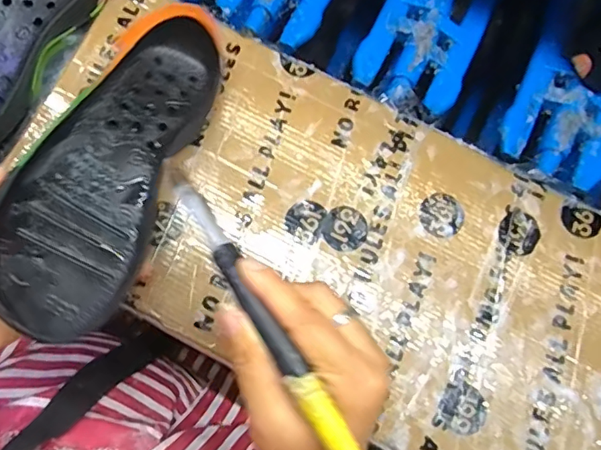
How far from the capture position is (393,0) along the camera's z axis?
0.499 meters

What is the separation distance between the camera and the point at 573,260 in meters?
0.422

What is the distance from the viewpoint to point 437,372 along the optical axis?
38.9cm

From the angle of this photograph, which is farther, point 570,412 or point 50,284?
point 570,412

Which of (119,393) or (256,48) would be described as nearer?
(119,393)

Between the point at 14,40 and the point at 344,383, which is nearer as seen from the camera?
the point at 344,383

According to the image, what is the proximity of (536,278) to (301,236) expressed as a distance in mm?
178

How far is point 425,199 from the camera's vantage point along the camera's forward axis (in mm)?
413

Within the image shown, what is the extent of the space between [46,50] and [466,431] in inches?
16.71

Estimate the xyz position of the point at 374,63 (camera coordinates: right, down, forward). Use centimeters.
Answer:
(6.4, -14.5, 47.9)

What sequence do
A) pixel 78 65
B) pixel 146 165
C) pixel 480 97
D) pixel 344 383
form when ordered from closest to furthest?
pixel 344 383 < pixel 146 165 < pixel 78 65 < pixel 480 97

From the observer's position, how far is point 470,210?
1.367 ft

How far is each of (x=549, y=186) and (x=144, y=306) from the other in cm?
32.9

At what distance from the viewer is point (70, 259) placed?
30.7 centimetres

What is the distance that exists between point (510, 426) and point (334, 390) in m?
0.218

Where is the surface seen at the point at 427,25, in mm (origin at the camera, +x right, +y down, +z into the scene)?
(111, -178, 484)

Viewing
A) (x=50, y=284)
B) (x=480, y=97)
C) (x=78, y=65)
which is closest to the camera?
(x=50, y=284)

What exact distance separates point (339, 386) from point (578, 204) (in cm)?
29.5

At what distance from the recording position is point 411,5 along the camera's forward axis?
19.65 inches

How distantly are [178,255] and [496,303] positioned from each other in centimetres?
23.7

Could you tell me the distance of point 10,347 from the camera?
0.405 m

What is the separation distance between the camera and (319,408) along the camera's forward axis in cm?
22.4

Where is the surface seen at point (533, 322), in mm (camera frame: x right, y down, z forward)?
(168, 72, 407)
